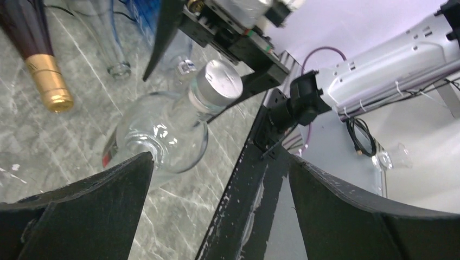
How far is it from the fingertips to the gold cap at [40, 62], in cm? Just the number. 25.4
